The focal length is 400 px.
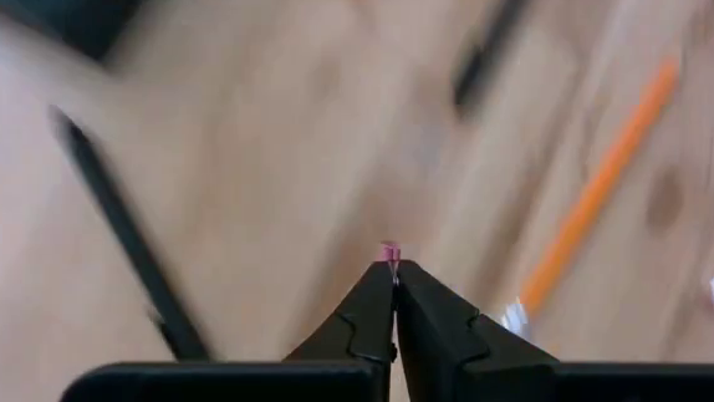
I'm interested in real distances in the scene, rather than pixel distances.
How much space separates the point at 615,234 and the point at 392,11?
0.167 m

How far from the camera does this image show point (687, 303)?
0.205 metres

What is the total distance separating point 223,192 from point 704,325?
0.257 metres

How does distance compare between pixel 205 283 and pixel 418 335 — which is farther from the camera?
pixel 205 283

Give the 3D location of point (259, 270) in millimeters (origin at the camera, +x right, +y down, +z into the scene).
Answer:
(-47, 34, 193)

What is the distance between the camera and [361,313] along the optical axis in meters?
0.073

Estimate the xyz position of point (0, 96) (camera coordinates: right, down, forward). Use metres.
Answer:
(-0.172, -0.050, 0.197)

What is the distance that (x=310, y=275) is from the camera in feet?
0.638

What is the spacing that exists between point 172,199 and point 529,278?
181 mm

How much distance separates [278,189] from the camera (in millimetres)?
199

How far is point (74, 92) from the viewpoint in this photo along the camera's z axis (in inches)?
7.85

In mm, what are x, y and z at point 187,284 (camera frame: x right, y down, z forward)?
(-80, 40, 190)

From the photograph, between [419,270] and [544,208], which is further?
[544,208]

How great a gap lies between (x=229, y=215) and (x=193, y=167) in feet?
0.098

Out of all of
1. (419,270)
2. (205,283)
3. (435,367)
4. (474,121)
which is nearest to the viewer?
(435,367)

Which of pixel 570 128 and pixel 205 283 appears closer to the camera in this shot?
pixel 205 283

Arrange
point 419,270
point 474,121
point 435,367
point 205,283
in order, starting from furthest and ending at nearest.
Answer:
point 474,121
point 205,283
point 419,270
point 435,367

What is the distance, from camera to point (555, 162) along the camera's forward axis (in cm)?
21.1

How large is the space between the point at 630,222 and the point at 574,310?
0.186ft

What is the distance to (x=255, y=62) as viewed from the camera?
208 mm

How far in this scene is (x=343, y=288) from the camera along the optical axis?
0.195 m

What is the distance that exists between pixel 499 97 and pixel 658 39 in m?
0.103

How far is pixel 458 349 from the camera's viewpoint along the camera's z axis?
0.198 feet
